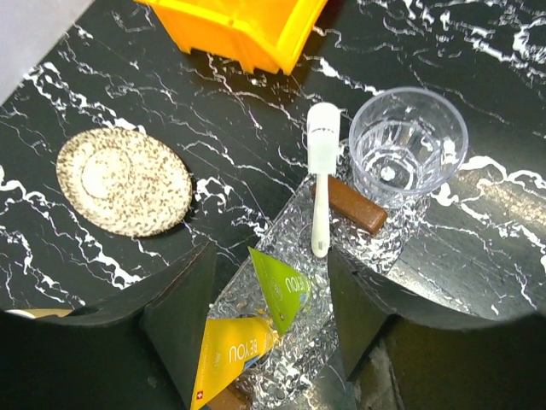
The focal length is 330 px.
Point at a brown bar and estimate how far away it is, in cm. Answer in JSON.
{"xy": [350, 204], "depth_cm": 24.9}
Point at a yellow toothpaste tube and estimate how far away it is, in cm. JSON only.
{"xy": [226, 360], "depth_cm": 19.3}
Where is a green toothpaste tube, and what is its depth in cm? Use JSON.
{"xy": [281, 286], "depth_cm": 19.3}
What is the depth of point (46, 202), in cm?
39.9
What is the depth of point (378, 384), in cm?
7.8
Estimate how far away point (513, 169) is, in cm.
31.2
